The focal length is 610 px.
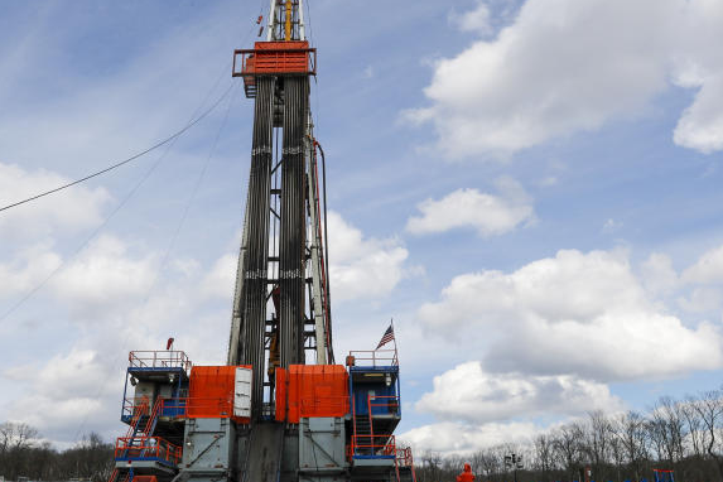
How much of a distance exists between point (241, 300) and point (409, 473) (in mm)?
10216

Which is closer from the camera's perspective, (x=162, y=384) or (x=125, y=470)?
(x=125, y=470)

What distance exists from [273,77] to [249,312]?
11931mm

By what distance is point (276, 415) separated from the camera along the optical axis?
2107 cm

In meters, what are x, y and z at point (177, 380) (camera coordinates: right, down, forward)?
(-7.55, 5.67, 23.65)

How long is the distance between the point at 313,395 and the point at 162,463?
561 centimetres

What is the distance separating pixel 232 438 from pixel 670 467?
66.8 metres

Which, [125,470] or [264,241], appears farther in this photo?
[264,241]

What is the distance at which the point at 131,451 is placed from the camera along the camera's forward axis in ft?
62.4

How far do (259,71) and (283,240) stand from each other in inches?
345

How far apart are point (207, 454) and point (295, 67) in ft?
63.8

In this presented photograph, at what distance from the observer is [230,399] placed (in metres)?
19.7

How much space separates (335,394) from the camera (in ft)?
67.3

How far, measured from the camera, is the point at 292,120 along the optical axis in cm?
2985

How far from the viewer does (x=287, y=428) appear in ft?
70.5

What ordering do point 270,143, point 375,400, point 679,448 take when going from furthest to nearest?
point 679,448 → point 270,143 → point 375,400

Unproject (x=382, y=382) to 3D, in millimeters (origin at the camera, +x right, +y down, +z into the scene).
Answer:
(744, 5621, 23831)

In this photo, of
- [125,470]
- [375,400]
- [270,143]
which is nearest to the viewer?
[125,470]

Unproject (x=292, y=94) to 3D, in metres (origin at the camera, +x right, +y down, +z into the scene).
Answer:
(-3.57, -7.17, 30.34)

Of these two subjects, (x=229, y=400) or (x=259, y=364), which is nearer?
(x=229, y=400)

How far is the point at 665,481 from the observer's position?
24984 millimetres

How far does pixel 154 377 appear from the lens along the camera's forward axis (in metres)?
23.5

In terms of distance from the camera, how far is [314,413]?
19972 millimetres
